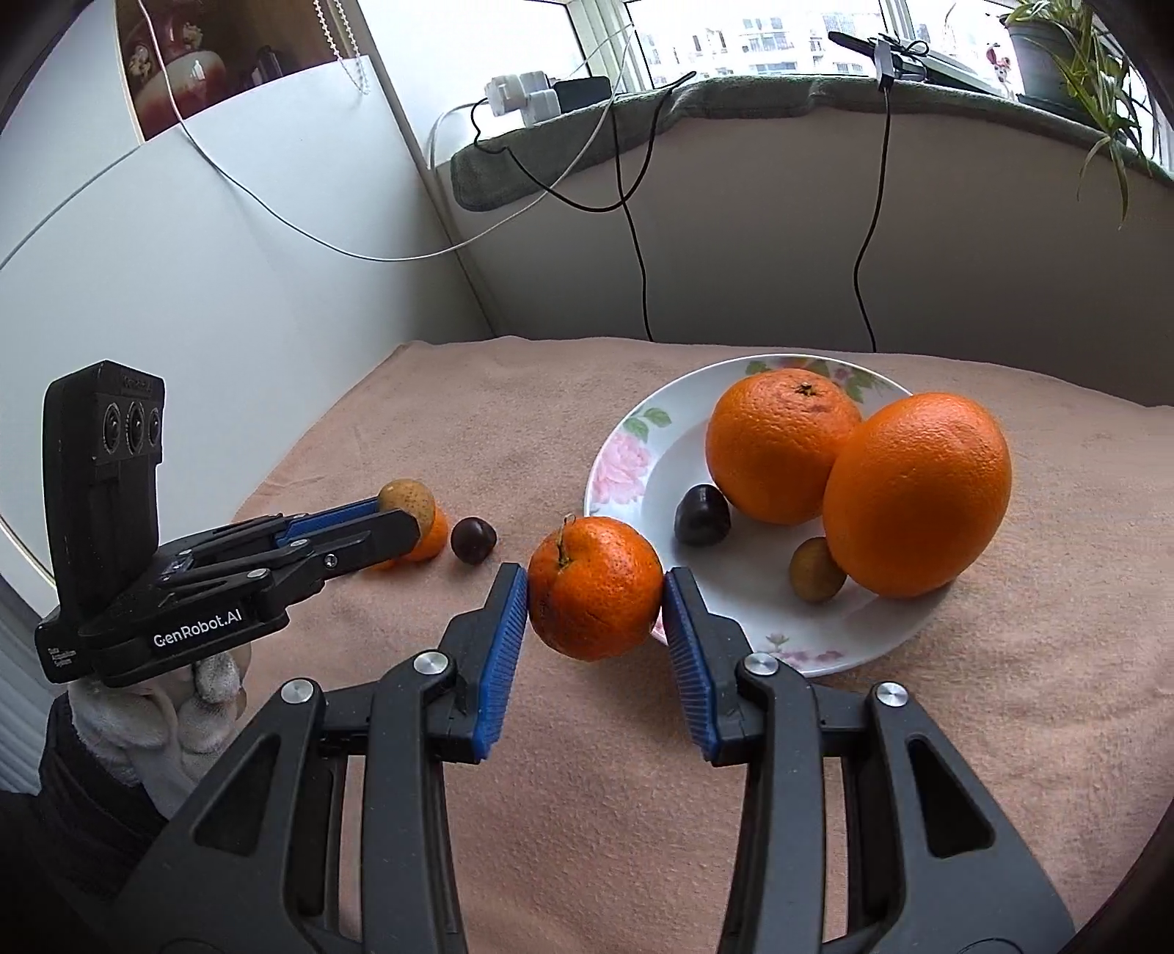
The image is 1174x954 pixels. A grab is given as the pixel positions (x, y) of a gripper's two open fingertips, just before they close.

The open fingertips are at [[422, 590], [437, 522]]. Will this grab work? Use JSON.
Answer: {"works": false, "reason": "misses"}

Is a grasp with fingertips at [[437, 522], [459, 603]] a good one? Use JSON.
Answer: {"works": false, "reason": "slips"}

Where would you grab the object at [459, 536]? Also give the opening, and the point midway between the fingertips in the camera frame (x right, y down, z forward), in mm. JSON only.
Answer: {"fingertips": [[439, 567], [516, 522]], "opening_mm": 51, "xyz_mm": [-63, 45, 243]}

